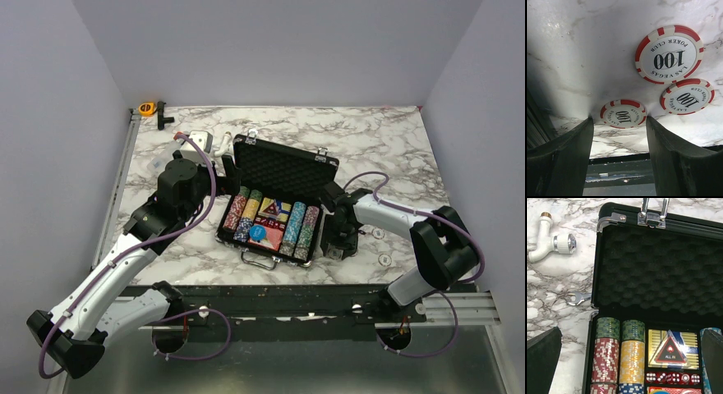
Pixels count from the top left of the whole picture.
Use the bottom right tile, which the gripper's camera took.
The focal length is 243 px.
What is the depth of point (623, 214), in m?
0.235
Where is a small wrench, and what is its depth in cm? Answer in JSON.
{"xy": [581, 299], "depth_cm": 44.7}
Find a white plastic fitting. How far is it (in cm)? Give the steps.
Pixel: (549, 247)
Endpoints: (537, 236), (576, 249)
Span in pixels = √((576 − 537)² + (249 − 236)²) = 41 px
True span ≈ 7.6 cm
Distance = focal length × true span / span in pixels = 243 × 7.6 / 41 = 45.0 cm
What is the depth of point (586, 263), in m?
0.482
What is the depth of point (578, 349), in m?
0.414
